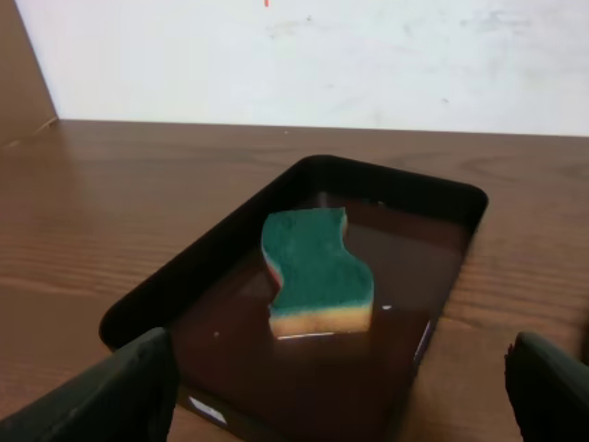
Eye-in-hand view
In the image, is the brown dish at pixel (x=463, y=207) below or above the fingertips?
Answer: above
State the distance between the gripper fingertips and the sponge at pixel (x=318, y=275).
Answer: roughly 0.226 metres
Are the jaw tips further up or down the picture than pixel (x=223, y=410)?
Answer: up
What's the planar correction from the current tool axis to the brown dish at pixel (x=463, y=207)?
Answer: 0.106 metres to the right; 0.109 metres down
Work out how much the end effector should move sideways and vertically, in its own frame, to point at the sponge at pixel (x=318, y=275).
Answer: 0.017 metres to the left; 0.119 metres down
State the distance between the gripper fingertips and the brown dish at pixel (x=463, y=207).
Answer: roughly 0.317 metres
